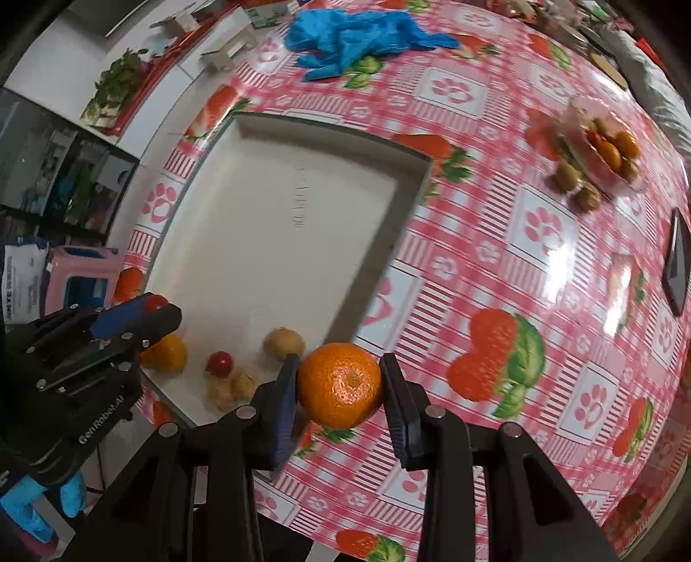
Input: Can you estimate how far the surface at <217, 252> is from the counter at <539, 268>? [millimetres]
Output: It comes to 300 millimetres.
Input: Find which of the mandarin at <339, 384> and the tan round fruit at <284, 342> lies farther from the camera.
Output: The tan round fruit is deeper.
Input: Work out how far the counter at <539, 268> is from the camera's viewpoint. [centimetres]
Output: Maybe 18.1 centimetres.
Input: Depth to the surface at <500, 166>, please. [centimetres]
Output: The camera is 19.4 centimetres from the surface at <500, 166>.
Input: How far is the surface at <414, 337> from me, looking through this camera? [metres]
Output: Its depth is about 0.200 metres.
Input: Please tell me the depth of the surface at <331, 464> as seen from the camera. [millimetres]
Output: Looks like 205 millimetres.
